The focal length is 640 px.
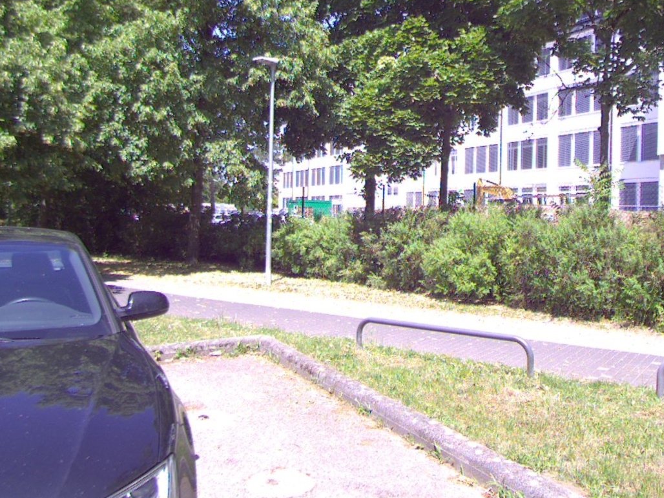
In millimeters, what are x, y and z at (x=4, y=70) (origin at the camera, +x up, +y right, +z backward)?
(2670, -5039, -10106)

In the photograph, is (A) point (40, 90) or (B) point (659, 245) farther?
(A) point (40, 90)

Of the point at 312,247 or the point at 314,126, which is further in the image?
the point at 314,126

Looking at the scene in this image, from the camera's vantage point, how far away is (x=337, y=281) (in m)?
13.2

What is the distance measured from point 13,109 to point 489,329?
8.22m

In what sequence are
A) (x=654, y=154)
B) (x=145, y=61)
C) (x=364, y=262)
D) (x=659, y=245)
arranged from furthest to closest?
(x=654, y=154) > (x=145, y=61) > (x=364, y=262) > (x=659, y=245)

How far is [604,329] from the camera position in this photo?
8574 millimetres

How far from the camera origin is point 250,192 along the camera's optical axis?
15261 millimetres

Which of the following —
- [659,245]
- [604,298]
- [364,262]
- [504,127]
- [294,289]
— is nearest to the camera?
[659,245]

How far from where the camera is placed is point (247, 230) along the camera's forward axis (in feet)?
53.7

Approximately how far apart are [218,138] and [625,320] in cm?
979

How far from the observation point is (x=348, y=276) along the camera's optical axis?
46.1ft

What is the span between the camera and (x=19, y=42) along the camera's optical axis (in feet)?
35.9

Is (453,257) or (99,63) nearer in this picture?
(453,257)

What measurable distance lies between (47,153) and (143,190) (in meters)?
11.7

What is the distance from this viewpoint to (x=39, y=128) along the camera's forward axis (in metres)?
10.6

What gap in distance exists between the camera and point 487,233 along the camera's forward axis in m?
10.9

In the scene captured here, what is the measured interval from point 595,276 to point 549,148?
1903 inches

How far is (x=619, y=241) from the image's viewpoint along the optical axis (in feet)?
30.5

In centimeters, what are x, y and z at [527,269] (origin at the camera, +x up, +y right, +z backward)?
(-33, 323, -1028)

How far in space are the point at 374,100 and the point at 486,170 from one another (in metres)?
51.9

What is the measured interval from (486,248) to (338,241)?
12.4 ft

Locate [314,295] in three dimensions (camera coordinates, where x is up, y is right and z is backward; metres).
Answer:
(-0.79, -0.28, -11.50)
